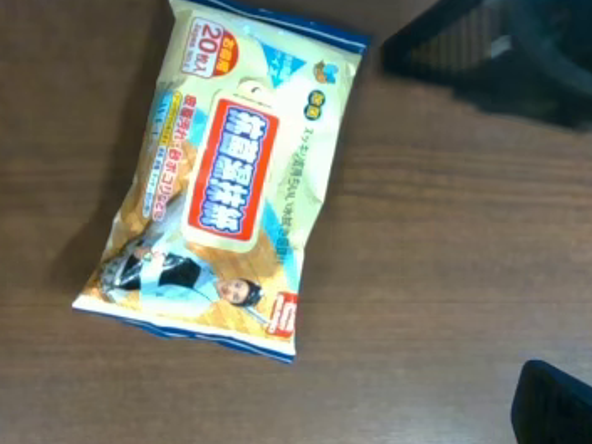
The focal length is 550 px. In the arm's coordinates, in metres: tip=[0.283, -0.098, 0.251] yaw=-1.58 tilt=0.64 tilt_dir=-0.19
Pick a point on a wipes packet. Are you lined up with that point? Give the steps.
Wipes packet: pixel (195, 278)
Where the gripper would land if lowered vertically: (198, 327)
Gap right in the image ≈ -0.002 m
Gap up in the image ≈ 0.028 m
Image right, in the arm's axes = (cos(yaw), sin(yaw)) = (cos(-1.58), sin(-1.58)) = (-0.009, -1.000)
Image up, in the arm's axes = (-sin(yaw), cos(yaw)) = (1.000, -0.009)
Move = gap right × image right + gap up × image up = -0.002 × (-0.009, -1.000) + 0.028 × (1.000, -0.009) = (0.028, 0.002) m
New position = tip + move = (0.283, -0.098) + (0.028, 0.002) = (0.311, -0.096) m
Length of the move = √(0.028² + 0.002²) = 0.028 m
Lined up (within 0.02 m)? 0.028 ≥ 0.02, so no
